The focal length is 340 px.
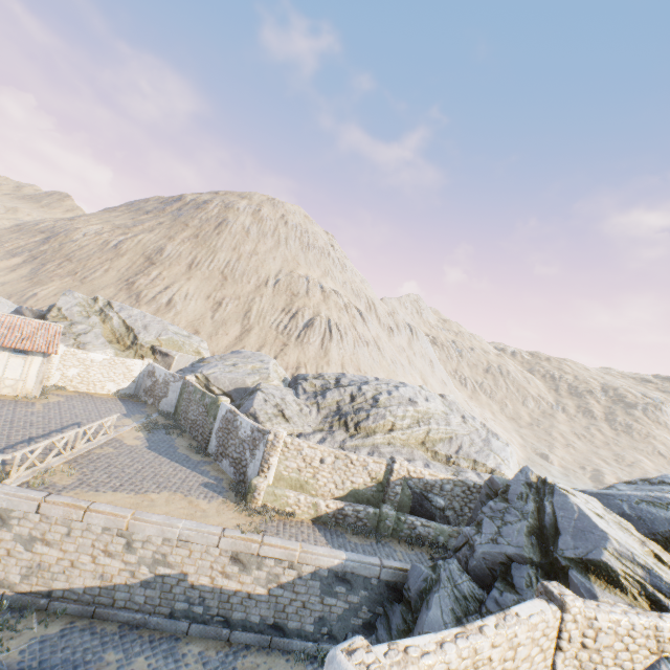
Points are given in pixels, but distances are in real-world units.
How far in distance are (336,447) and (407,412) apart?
21.8 feet

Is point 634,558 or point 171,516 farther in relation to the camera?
point 171,516

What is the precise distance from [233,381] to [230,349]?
24043 mm

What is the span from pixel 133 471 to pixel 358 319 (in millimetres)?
56345

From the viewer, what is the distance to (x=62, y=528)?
11.2 meters

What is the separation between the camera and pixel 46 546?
11.2 meters

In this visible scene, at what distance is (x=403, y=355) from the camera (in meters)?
77.1

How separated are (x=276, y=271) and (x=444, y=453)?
58092 mm

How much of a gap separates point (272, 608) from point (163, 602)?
3.74 metres

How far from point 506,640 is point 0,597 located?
15027mm

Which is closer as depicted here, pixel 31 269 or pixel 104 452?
pixel 104 452

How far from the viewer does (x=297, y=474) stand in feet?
51.0

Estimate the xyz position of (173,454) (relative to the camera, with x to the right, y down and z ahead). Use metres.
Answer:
(-8.62, 6.39, 17.86)

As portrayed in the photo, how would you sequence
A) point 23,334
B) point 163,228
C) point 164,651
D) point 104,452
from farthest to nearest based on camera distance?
point 163,228 → point 23,334 → point 104,452 → point 164,651

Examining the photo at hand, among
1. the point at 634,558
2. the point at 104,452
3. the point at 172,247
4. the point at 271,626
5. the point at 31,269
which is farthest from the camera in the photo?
the point at 172,247

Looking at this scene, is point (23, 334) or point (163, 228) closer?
point (23, 334)

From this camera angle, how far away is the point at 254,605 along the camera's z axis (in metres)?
11.9

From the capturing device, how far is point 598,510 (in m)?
12.1

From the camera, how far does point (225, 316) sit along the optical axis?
54.6 m

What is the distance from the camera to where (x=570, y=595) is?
7.57 meters

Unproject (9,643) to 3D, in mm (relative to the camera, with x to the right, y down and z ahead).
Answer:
(-9461, 8973, 9750)

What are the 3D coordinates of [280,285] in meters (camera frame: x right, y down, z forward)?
(-10.95, -9.91, 66.75)

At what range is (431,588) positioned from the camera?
11.2 m
